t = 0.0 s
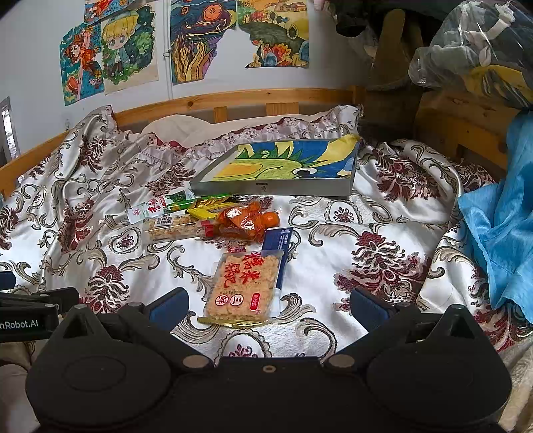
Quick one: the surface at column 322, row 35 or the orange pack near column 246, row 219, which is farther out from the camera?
the surface at column 322, row 35
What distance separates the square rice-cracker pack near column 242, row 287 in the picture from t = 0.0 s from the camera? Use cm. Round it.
28 centimeters
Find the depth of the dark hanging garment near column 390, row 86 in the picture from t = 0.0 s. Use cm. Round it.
43 centimeters
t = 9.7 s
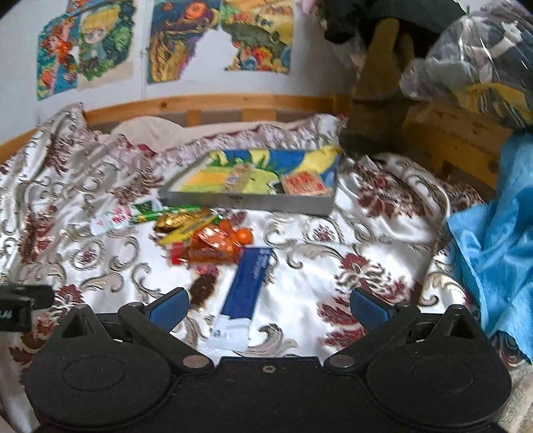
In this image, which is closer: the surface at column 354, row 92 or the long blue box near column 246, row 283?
the long blue box near column 246, row 283
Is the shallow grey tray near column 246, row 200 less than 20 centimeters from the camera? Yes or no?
no
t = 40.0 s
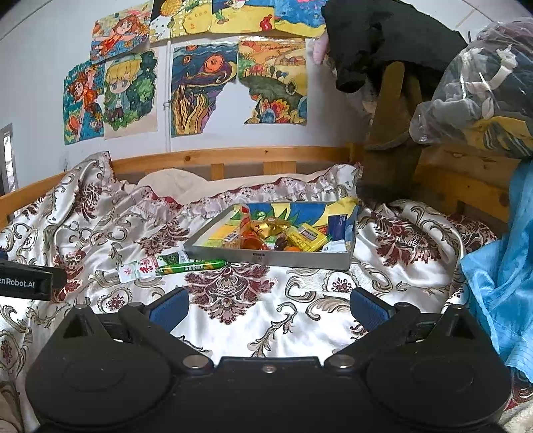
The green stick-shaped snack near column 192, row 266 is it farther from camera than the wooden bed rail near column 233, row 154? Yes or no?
no
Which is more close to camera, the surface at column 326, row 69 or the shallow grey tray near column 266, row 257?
the shallow grey tray near column 266, row 257
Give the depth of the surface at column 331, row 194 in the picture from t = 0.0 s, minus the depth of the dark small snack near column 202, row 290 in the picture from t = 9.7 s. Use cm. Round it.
14 centimeters
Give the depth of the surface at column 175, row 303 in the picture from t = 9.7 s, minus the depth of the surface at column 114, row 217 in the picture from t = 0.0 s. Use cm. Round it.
-33 centimeters
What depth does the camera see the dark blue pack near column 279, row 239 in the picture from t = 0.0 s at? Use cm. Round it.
38 centimeters
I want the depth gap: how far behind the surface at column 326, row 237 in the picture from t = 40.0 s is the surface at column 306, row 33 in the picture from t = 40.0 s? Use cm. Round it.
31 centimeters
